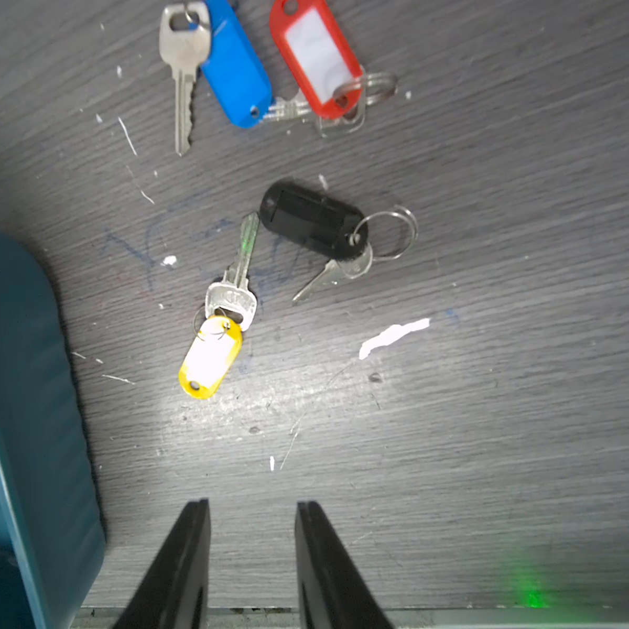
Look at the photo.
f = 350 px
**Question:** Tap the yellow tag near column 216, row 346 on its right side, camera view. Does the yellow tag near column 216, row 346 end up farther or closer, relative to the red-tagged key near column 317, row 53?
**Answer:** Farther.

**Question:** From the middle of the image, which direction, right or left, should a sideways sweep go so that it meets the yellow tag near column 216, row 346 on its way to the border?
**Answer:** Left.

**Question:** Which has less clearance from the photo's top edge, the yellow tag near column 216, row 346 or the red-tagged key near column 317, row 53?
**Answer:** The red-tagged key.

